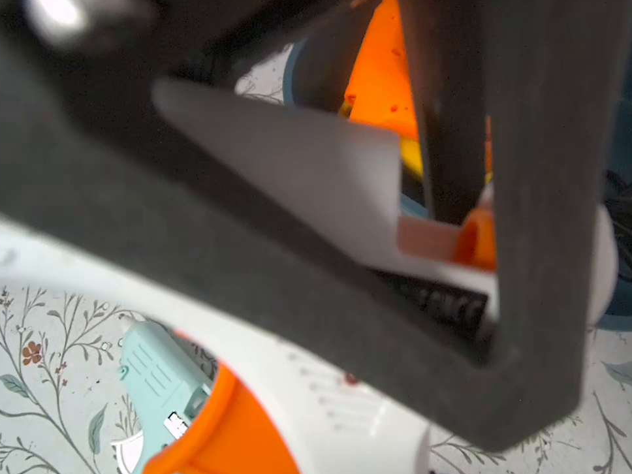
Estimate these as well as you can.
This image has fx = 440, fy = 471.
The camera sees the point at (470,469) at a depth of 23.0cm.
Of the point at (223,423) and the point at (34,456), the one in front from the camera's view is the point at (223,423).
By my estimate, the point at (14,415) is 32.5cm from the camera.
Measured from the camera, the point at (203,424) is 9.0cm away.
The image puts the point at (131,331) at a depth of 29.0cm.
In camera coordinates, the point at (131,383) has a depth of 28.0cm.
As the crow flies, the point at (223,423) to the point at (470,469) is 19.6cm.
